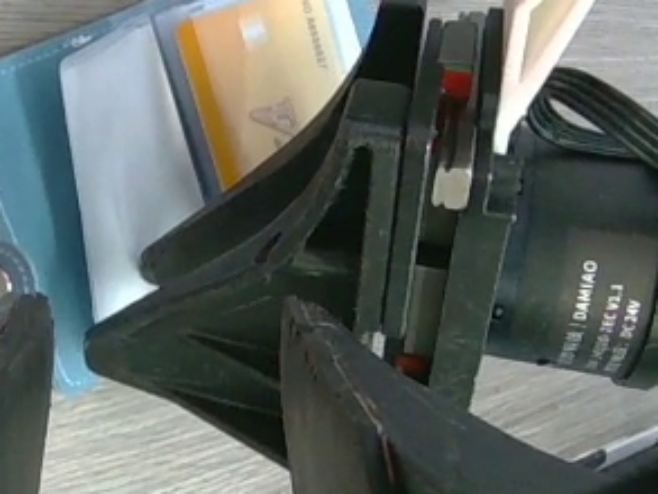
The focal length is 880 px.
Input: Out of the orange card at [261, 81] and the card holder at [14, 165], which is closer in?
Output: The card holder
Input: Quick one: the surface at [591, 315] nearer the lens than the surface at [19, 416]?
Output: No
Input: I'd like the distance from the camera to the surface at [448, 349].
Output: 7.4 inches
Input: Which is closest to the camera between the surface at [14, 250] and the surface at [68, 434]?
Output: The surface at [14, 250]
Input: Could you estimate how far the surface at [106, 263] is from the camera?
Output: 10.5 inches
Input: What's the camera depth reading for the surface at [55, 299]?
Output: 10.1 inches
